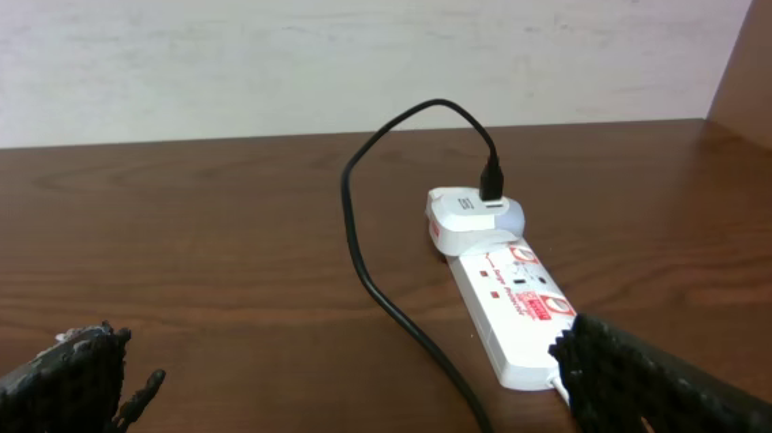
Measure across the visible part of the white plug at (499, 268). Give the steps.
Real size ~ 15.3 cm
Endpoints: (462, 188), (552, 379)
Apparent size = sqrt((552 - 462)**2 + (379 - 188)**2) = 211 px
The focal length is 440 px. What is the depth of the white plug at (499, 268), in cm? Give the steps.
Distance = focal length * real size / apparent size = 440 * 15.3 / 211 = 31.9 cm
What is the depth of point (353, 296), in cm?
34.6
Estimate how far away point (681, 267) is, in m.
0.366
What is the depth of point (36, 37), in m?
0.532
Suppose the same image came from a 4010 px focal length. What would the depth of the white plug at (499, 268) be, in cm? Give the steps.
Distance = focal length * real size / apparent size = 4010 * 15.3 / 211 = 290.8 cm
